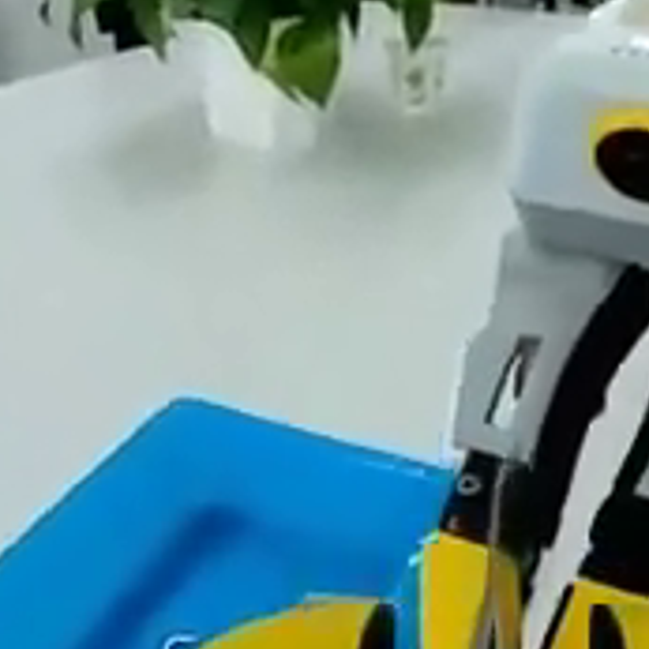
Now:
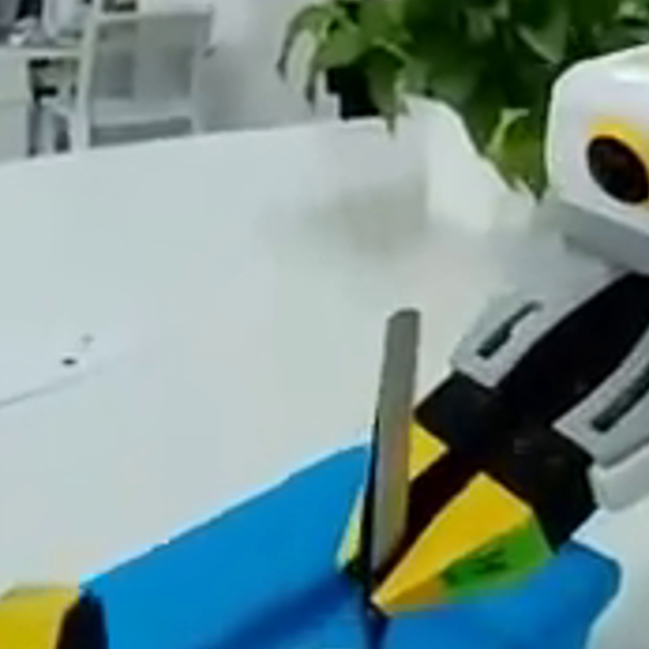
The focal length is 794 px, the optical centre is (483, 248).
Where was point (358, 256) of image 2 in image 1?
[150, 194]
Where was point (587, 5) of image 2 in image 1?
out of view
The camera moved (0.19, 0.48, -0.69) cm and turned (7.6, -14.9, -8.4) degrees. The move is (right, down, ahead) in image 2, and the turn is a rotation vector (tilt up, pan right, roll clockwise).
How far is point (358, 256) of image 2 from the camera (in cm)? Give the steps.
Same point in image 1: (150, 194)
Lens distortion: too large to triangulate
Estimated depth ≈ 69.3 cm
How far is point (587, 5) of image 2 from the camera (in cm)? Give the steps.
Same point in image 1: out of view, so can't triangulate
Estimated depth ≈ 66.8 cm
